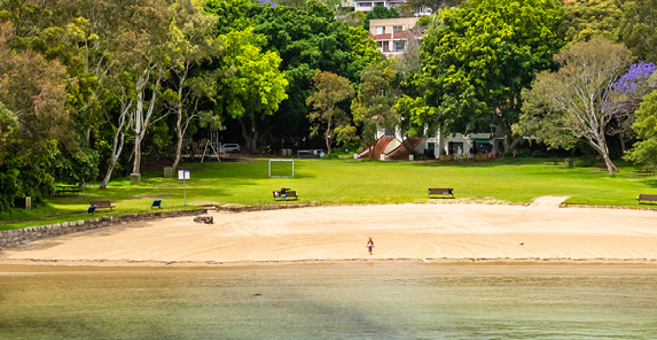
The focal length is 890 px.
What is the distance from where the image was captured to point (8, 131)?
39.0 meters

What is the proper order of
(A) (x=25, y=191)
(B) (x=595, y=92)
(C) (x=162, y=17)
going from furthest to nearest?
1. (B) (x=595, y=92)
2. (C) (x=162, y=17)
3. (A) (x=25, y=191)

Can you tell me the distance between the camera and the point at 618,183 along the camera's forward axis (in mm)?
62550

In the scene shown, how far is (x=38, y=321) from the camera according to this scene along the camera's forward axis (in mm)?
23209

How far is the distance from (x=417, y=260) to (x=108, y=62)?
2943 centimetres

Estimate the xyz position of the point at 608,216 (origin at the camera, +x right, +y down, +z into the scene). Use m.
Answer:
(13.87, 2.32, 43.86)

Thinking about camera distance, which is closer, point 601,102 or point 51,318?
point 51,318

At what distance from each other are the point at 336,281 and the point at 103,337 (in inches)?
385

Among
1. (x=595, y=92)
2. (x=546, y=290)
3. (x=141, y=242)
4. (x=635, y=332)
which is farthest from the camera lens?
(x=595, y=92)

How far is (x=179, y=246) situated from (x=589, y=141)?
151ft

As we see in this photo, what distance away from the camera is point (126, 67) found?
55.3m

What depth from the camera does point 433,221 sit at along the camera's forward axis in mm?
42721

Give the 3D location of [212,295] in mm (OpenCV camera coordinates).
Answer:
(-3524, 3833, 26932)

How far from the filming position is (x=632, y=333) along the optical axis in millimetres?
21364

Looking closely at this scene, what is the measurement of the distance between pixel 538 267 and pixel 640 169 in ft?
137

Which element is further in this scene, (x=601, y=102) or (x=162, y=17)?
(x=601, y=102)

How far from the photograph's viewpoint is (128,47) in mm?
53330

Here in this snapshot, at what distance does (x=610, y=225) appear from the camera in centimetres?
4053

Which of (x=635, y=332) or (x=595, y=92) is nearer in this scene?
(x=635, y=332)

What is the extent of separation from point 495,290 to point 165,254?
45.0ft

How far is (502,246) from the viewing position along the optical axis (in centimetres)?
3555

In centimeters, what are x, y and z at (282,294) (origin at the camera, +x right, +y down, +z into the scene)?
(-140, 382, 2705)

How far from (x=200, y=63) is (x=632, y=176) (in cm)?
3412
